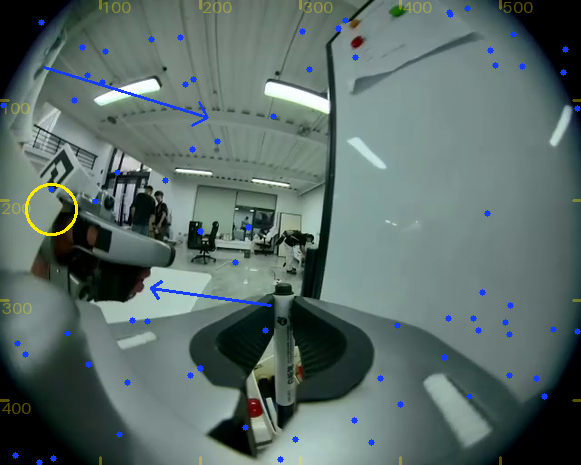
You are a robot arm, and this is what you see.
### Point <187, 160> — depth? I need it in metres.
3.14

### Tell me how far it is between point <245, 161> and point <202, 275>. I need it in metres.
3.21

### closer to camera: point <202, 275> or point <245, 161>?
point <202, 275>

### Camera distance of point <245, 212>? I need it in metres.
4.48

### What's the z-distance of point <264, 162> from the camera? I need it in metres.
3.48

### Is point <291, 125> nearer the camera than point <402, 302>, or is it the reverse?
point <402, 302>

